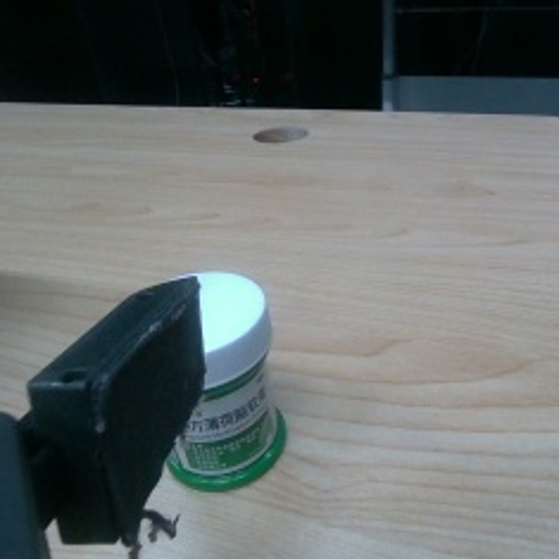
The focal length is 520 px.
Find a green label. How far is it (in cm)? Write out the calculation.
Position in the image: (231, 403)
Endpoints: (178, 458), (270, 404)
Size in the image = √((270 - 178)² + (458 - 404)²) = 107 px
Real size ≈ 3.1 cm
Depth = focal length · real size / size in the image = 520 · 3.1 / 107 = 15.1 cm
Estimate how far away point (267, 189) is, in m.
0.354
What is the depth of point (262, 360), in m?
0.144
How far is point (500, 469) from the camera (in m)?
0.158
